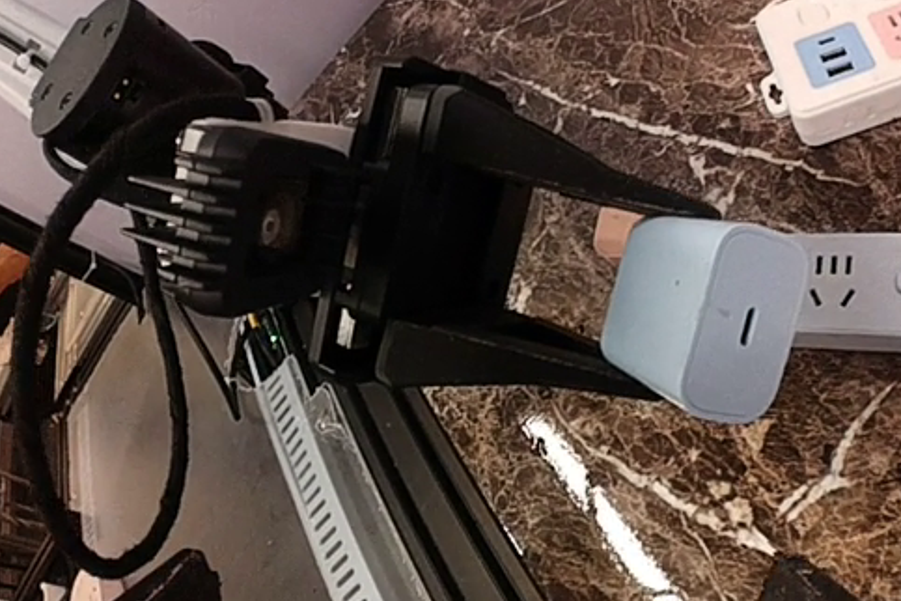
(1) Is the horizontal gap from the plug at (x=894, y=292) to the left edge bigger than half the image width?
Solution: yes
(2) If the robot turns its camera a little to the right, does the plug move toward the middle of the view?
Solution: yes
